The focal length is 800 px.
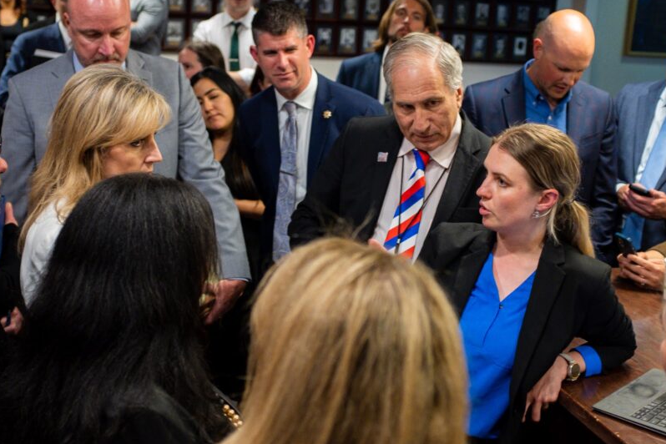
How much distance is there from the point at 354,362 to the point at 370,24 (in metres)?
8.29

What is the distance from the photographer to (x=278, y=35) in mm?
3280

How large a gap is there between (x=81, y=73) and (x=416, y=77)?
3.36 feet

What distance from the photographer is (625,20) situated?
998 cm

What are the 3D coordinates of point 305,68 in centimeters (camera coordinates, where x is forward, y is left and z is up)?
(335, 11, 65)

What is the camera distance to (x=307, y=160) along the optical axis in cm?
336

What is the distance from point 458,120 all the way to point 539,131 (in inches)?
18.3

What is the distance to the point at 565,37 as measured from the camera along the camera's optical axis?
3.28 m

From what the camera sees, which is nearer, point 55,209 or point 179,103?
point 55,209

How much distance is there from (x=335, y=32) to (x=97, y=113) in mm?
6847

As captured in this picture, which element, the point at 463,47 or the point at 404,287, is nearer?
the point at 404,287

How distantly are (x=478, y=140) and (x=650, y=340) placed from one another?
33.1 inches

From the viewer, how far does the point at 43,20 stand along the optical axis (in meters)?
6.35

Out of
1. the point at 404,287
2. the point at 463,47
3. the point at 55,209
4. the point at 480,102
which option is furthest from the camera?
the point at 463,47

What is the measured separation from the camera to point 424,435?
92 centimetres

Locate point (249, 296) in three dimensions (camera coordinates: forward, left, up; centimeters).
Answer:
(355, 37, -33)

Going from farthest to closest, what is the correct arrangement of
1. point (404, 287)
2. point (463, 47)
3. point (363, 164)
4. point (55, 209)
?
1. point (463, 47)
2. point (363, 164)
3. point (55, 209)
4. point (404, 287)

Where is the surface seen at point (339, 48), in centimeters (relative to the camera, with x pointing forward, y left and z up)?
(877, -7, 192)

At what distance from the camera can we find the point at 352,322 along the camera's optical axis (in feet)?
2.94

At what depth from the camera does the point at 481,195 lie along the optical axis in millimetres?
2305

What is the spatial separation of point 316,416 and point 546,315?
1437mm

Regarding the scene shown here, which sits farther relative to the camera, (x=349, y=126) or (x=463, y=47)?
(x=463, y=47)

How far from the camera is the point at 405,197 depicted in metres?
2.75
